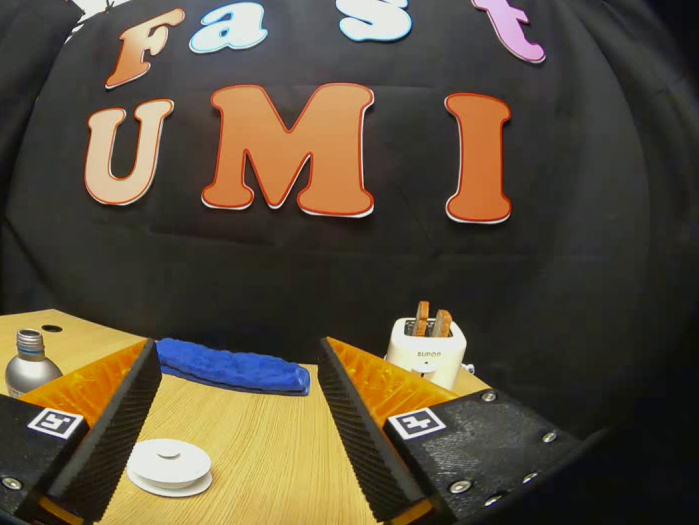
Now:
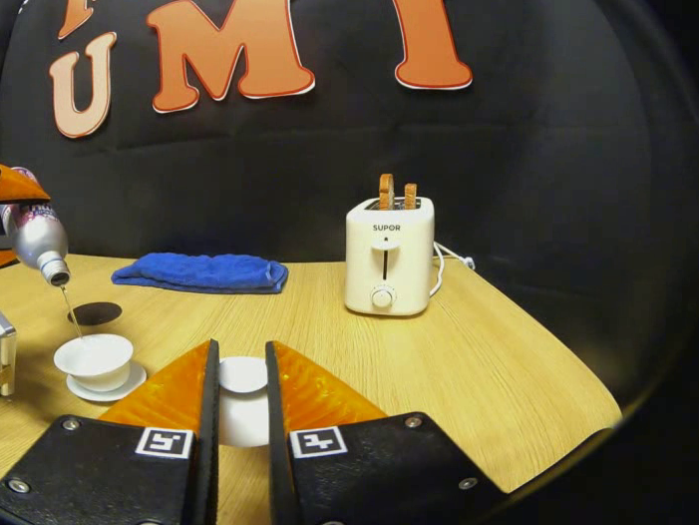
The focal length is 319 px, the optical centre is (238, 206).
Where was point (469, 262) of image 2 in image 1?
[471, 369]
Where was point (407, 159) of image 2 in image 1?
[438, 284]
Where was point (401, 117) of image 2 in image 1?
[441, 246]
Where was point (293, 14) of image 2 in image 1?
[365, 129]
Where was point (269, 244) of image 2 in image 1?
[293, 347]
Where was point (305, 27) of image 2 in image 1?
[373, 145]
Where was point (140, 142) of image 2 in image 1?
[177, 228]
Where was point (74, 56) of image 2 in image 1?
[120, 113]
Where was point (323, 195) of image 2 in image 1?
[356, 311]
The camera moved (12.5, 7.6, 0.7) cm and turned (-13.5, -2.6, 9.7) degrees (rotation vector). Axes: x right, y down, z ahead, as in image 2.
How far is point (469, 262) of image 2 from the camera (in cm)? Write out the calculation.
Same point in image 1: (471, 369)
Lens distortion: too large to triangulate
Depth ≈ 49.9 cm
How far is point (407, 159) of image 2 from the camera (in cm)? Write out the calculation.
Same point in image 1: (438, 284)
Lens distortion: too large to triangulate
Depth ≈ 51.1 cm
